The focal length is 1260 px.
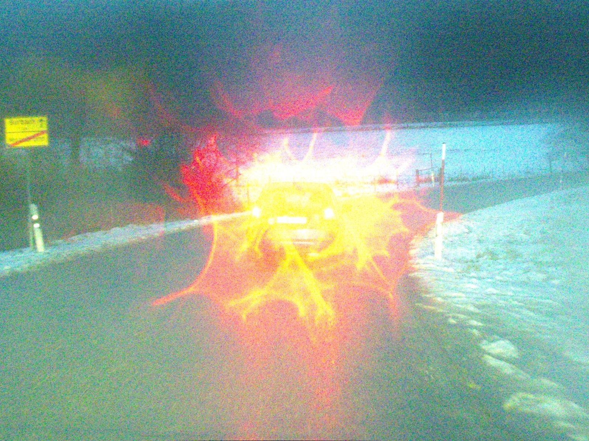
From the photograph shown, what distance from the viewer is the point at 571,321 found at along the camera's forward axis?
1444cm

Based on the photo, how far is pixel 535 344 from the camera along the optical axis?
12922 millimetres

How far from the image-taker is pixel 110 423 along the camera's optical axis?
8311 mm

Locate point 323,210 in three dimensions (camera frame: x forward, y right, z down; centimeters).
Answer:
(2171, 49, -17)

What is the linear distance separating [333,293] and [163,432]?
31.6 ft

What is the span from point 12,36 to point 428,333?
13.5 meters

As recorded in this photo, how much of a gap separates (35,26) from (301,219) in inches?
274

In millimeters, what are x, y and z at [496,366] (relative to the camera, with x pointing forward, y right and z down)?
(11201, 1790, 1281)

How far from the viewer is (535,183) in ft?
77.1

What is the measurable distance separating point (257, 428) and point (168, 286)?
9.97 m

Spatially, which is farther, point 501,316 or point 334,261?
point 334,261

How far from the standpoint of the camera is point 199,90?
47248 mm

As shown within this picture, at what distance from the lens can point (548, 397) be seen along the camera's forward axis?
31.9ft

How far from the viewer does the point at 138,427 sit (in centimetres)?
826

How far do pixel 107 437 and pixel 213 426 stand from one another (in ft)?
2.69

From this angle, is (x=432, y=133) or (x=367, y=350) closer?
(x=367, y=350)

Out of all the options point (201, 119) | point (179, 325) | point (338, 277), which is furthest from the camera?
point (201, 119)

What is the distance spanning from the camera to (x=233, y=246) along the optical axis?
21.7 meters

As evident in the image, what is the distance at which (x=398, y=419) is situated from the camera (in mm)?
8625

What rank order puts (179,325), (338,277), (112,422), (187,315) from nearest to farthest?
1. (112,422)
2. (179,325)
3. (187,315)
4. (338,277)

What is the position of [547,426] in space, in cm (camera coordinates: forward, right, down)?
(863, 172, 140)

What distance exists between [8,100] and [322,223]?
7.18m

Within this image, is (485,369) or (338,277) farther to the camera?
(338,277)
